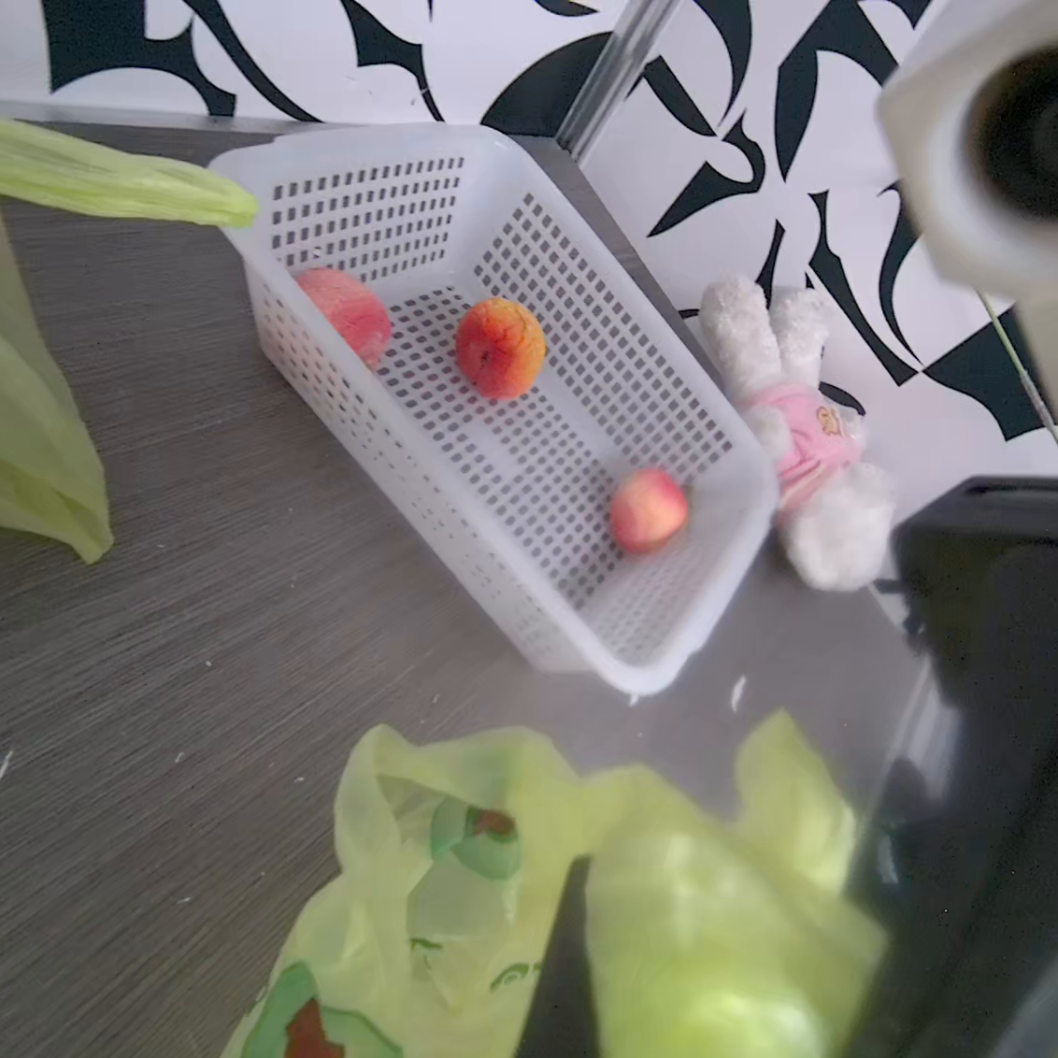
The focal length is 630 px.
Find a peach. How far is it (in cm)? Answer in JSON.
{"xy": [498, 333], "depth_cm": 45.1}
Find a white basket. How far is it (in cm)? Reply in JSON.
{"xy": [423, 207], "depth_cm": 46.0}
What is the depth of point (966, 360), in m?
0.649
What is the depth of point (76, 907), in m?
0.248
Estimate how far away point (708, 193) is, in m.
0.744
